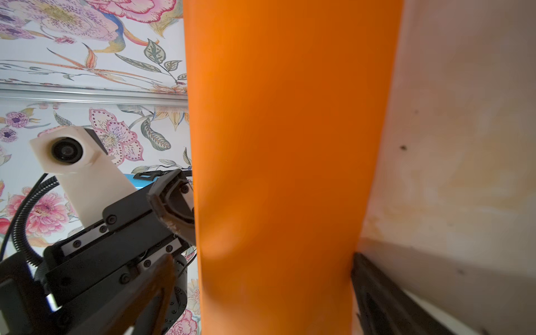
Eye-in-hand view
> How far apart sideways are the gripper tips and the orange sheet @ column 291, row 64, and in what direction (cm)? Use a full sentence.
Measured left/right from the fingertips, the orange sheet sits 0.9cm to the right.
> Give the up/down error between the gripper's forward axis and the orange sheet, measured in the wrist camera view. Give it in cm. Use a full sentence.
Looking through the wrist camera, the vertical separation between the gripper's forward line and the orange sheet is 8.7cm up.
